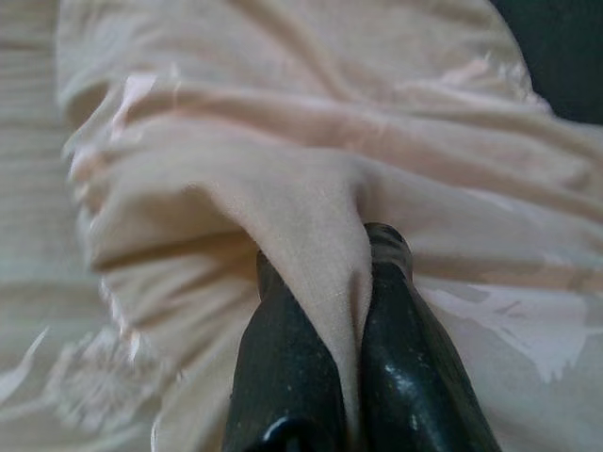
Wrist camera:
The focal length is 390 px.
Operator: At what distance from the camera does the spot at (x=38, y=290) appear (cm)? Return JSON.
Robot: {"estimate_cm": 13.9}
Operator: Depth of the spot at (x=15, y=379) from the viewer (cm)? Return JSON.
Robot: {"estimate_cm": 12.8}
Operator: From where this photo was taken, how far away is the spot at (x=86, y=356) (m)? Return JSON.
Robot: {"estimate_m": 0.138}
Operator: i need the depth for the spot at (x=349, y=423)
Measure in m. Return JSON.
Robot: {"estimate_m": 0.056}
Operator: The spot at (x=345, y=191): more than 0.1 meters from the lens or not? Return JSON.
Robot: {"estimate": false}
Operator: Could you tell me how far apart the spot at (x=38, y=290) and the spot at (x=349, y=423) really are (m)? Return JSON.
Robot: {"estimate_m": 0.135}
